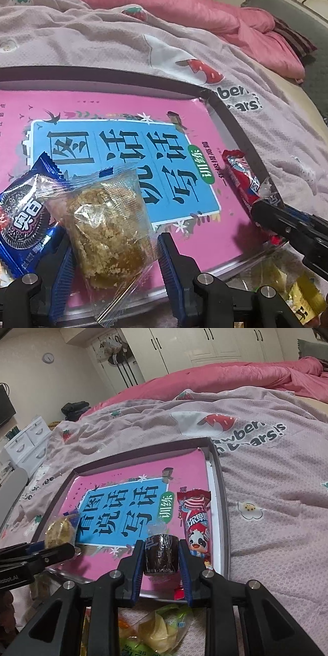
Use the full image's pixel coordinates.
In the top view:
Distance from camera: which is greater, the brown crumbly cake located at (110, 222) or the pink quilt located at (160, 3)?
The pink quilt.
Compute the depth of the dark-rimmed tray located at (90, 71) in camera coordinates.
0.214m.
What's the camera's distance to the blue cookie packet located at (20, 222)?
0.098m.
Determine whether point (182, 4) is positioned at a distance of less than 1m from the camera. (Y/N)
Y.
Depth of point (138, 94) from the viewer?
0.261m.
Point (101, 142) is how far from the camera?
0.189m.
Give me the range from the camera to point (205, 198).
0.206m.
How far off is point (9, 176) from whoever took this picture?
0.130m.
